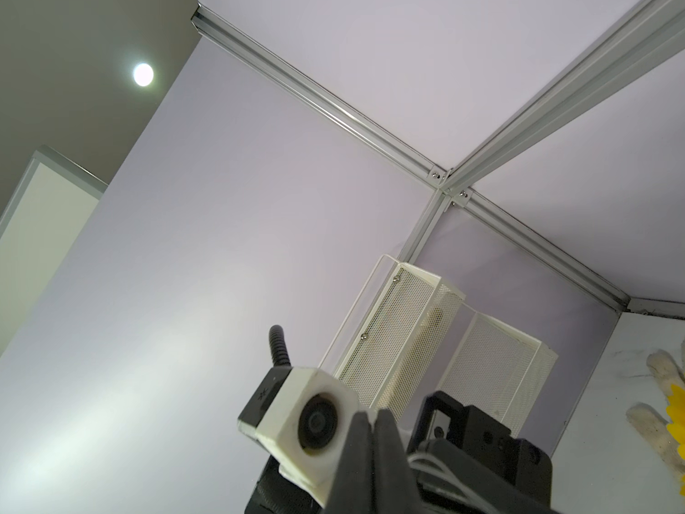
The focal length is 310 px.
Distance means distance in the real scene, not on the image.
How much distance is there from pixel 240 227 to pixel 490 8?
49.4cm

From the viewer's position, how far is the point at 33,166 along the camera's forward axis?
74.9cm

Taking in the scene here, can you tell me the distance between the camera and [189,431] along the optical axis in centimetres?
59.3

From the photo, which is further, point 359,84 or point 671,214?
point 359,84

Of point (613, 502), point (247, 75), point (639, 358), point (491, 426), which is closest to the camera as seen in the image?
point (491, 426)

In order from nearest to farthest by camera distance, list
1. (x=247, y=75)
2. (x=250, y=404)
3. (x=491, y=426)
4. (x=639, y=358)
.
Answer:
(x=250, y=404), (x=491, y=426), (x=639, y=358), (x=247, y=75)

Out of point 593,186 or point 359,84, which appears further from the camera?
point 359,84

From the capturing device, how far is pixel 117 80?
5.133ft

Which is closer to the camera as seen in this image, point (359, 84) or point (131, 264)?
point (359, 84)

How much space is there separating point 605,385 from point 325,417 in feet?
1.95

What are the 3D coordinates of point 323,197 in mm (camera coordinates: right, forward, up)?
(-33, 590, 108)

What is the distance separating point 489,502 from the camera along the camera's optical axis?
106 millimetres

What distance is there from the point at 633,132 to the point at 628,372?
15.83 inches

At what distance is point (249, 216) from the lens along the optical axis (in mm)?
596

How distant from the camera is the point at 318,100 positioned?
57.6 cm

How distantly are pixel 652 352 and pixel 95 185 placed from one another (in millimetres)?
1124

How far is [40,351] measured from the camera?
0.61m

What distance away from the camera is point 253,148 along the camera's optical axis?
1.957 ft

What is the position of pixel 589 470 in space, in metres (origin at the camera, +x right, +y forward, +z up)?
(0.385, 0.447, -0.311)

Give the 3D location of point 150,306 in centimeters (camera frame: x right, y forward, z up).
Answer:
(-34.9, 60.1, -8.4)

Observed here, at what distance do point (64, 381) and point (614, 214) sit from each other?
926mm

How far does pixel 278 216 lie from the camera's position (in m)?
0.59

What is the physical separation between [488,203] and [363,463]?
1.884 feet
